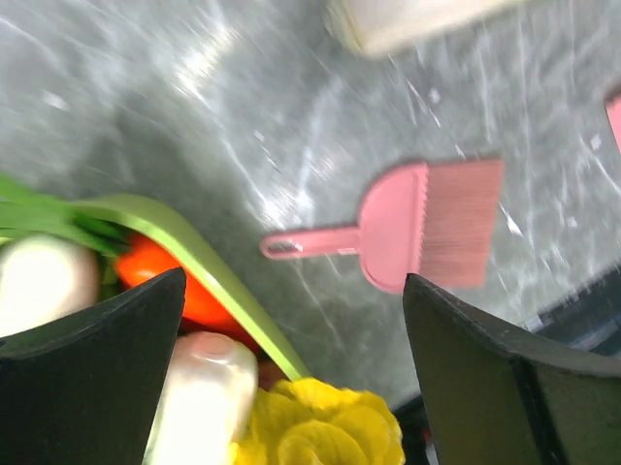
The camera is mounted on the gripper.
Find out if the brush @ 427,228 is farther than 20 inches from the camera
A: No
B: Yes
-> A
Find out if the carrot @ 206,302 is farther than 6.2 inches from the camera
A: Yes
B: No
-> A
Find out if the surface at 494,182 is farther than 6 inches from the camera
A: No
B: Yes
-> B
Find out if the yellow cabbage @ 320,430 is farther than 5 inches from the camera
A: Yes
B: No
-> A
